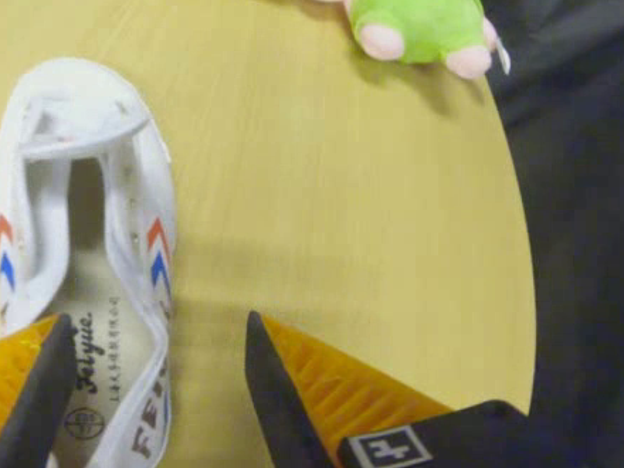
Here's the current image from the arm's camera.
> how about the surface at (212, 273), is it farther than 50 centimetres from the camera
No.
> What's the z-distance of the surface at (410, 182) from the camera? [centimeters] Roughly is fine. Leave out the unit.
38
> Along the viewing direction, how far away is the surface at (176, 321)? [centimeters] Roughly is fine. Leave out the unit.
23
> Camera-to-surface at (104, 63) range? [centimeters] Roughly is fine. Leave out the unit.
28
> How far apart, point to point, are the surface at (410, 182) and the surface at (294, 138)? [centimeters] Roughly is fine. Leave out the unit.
11
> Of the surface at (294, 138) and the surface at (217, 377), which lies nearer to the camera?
surface at (217, 377)
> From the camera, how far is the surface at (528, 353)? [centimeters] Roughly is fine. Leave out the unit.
38
